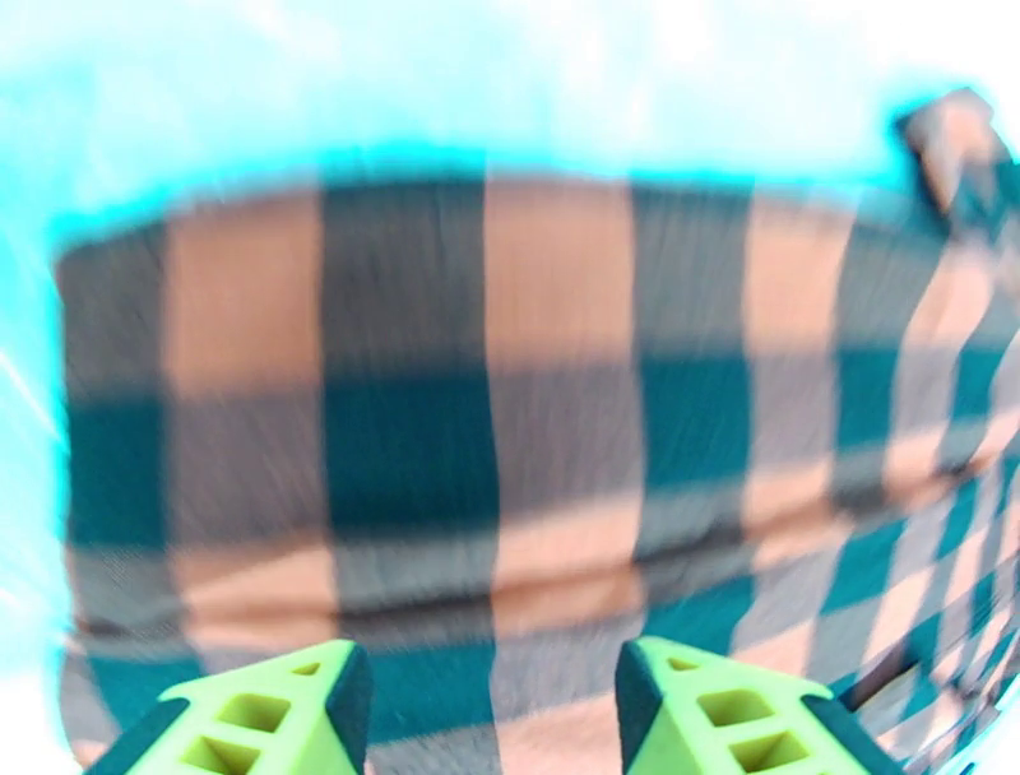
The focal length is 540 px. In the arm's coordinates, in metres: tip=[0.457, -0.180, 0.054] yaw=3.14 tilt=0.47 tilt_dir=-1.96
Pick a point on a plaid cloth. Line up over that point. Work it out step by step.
Plaid cloth: at (497, 428)
Spot straight below the gripper: (473, 578)
Gap right in the picture ≈ 0.006 m
Gap up in the picture ≈ 0.039 m
Picture right, in the arm's axes = (cos(yaw), sin(yaw)) = (cos(3.14), sin(3.14)) = (-1.000, 0.002)
Picture up, in the arm's axes = (-sin(yaw), cos(yaw)) = (-0.002, -1.000)
Move = gap right × picture right + gap up × picture up = 0.006 × (-1.000, 0.002) + 0.039 × (-0.002, -1.000) = (-0.006, -0.039) m
Target = tip + move = (0.457, -0.180) + (-0.006, -0.039) = (0.451, -0.219) m
Length of the move = √((-0.006)² + (-0.039)²) = 0.039 m
Already lined up (within 0.02 m)? 0.039 ≥ 0.02, so no
